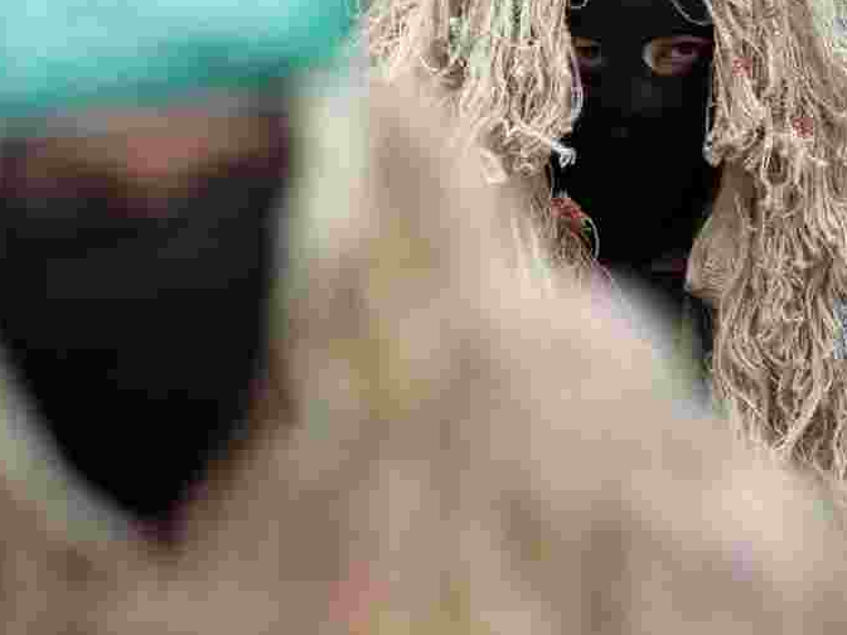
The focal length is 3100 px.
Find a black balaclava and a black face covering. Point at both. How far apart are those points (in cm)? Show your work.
Black balaclava: pixel (642, 107), depth ≈ 264.0 cm
Black face covering: pixel (135, 323), depth ≈ 153.2 cm
Difference across the image ≈ 34.8 cm
Depth difference = 264.0 - 153.2 = 110.8 cm
Distance = sqrt(difference across the image^2 + depth difference^2) = sqrt(34.8^2 + 110.8^2) = 116.1 cm
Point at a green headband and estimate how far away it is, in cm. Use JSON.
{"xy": [109, 18], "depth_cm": 149.3}
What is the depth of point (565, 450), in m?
1.54
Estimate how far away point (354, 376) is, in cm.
150.5
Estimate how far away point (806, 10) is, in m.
2.72
